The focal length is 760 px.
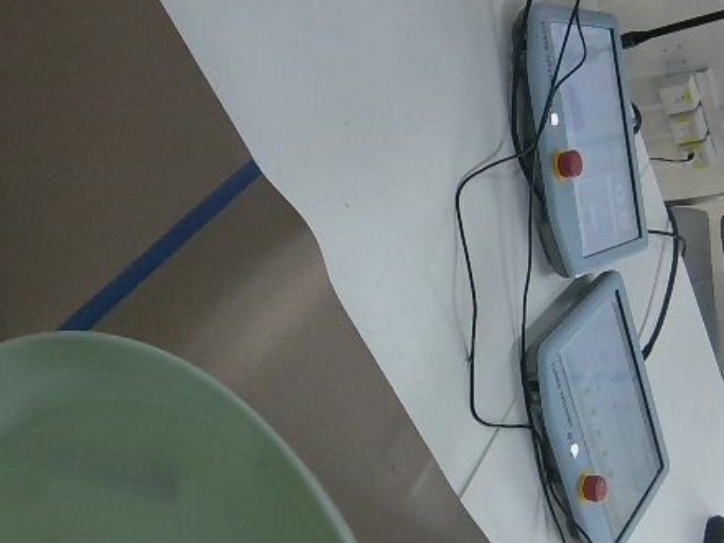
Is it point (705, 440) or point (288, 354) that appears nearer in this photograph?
point (288, 354)

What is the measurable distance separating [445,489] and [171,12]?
0.377m

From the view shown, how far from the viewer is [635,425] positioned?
3.089 feet

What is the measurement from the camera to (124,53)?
37.7cm

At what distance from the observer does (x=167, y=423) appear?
189 mm

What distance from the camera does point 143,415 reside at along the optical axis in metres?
0.191

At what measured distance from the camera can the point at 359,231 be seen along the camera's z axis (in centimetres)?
64.2

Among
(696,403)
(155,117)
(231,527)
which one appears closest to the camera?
(231,527)

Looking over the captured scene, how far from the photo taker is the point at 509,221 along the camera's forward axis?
2.660 ft

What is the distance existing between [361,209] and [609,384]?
0.428 metres

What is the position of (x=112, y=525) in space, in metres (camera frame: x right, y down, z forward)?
(-0.063, 0.065, 0.192)

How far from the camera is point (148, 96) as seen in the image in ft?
1.264

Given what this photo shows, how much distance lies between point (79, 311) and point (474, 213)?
19.11 inches

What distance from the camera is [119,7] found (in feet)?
1.234

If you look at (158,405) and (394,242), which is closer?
(158,405)

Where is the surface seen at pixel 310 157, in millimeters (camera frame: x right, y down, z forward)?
(-41, -90, 605)

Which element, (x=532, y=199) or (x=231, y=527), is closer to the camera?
(x=231, y=527)

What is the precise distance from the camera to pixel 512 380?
798mm

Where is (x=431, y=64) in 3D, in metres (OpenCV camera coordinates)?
(0.066, -0.194, 0.728)

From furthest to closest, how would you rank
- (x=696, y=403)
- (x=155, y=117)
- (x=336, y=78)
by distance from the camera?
(x=696, y=403), (x=336, y=78), (x=155, y=117)

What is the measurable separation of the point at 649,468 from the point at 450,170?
0.500 metres

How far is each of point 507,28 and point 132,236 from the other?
58.2cm

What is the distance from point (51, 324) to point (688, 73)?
7.625 ft
